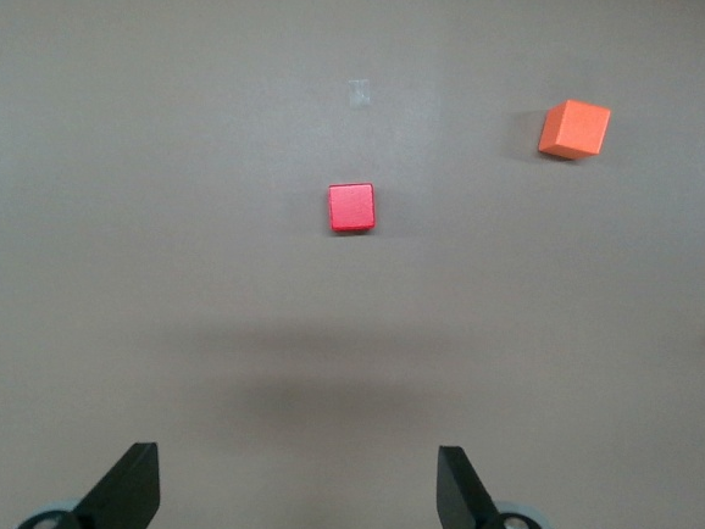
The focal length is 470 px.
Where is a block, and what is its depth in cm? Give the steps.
Location: (576, 124)
Endpoints: (567, 158), (581, 101)
Size in pixels = sqrt((581 - 567)^2 + (158 - 101)^2) = 59 px
Physical size: about 6.1 cm
Distance = focal length * physical size / size in pixels = 470 * 6.1 / 59 = 48.6 cm
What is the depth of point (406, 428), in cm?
60.0
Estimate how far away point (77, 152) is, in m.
0.562
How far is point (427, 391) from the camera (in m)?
0.594
